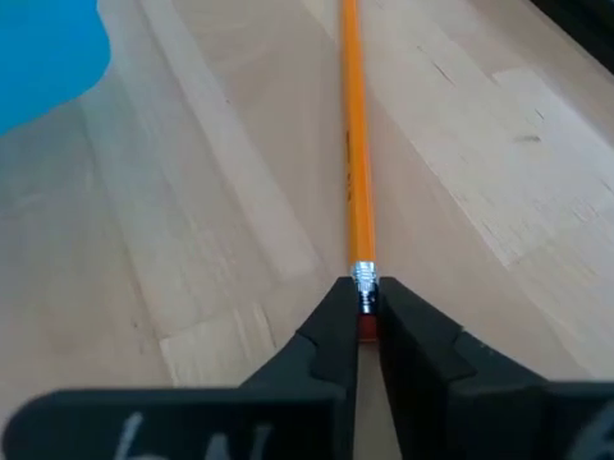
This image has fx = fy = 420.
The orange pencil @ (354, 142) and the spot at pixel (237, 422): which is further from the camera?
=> The orange pencil @ (354, 142).
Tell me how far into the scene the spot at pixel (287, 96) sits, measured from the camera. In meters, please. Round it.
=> 0.15 m.
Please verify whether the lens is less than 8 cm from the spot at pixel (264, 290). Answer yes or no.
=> No.
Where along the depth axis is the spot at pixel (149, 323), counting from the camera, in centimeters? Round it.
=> 11 cm.
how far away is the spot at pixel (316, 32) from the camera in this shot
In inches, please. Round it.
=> 7 in.
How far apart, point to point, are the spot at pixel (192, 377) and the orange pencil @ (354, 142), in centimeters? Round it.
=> 8 cm.
